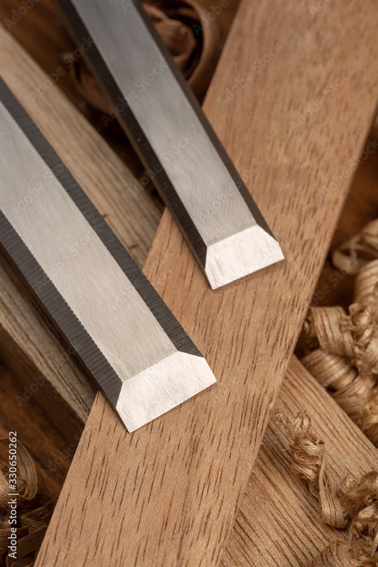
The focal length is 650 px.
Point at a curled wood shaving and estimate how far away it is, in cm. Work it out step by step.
Pixel: (311, 464)
Edge pixels: (279, 407), (340, 527)
Size in the image = √((340 − 279)² + (527 − 407)²) = 135 px
Physical size ≈ 3.5 cm
Depth = focal length × physical size / size in the image = 650 × 3.5 / 135 = 16.9 cm
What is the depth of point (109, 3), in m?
0.196
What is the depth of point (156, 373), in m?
0.166
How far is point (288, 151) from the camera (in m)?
0.197
